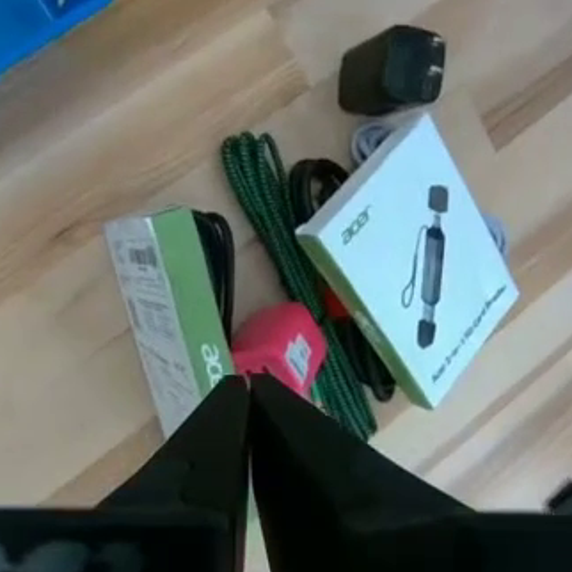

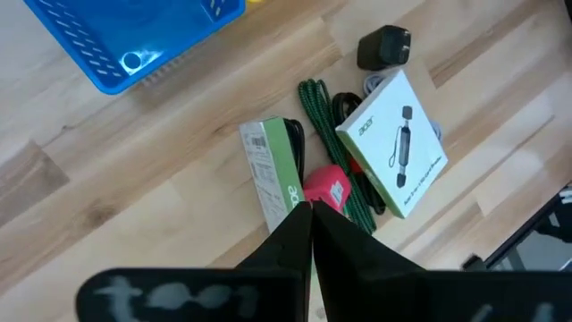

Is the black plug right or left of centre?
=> right
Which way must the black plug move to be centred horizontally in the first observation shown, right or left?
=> left
